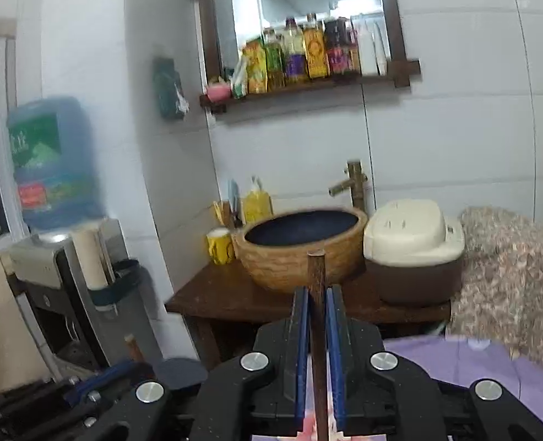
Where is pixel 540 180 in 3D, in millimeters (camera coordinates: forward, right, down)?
(893, 919, -132)

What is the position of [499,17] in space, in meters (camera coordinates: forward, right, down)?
(0.779, 0.730, -0.675)

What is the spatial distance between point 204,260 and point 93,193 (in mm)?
453

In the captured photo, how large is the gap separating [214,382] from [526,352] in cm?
88.0

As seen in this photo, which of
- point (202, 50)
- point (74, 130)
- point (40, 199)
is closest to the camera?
point (40, 199)

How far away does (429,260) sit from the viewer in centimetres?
63.4

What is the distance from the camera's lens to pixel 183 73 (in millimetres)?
1095

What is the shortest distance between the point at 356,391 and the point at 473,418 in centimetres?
2.7

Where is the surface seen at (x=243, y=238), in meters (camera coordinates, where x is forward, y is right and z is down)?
(0.962, -0.081, 0.050)

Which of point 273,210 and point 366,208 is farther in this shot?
point 273,210

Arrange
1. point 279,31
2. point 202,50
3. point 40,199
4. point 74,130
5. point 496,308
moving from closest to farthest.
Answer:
point 496,308 → point 40,199 → point 74,130 → point 279,31 → point 202,50

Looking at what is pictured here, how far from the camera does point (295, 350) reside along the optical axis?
0.08 metres

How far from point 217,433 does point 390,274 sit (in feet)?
2.26

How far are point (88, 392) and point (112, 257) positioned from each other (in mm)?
884

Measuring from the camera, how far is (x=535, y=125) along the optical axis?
84.8 cm

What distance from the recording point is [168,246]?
1022 mm

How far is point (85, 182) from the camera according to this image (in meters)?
0.94

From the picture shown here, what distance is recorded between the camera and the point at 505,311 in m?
0.60

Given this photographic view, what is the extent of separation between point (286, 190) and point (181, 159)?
38.9 centimetres

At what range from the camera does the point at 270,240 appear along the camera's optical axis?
1.07 meters

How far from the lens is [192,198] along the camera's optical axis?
1152mm

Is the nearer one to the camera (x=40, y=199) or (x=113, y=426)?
(x=113, y=426)

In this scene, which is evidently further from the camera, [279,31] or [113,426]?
[279,31]
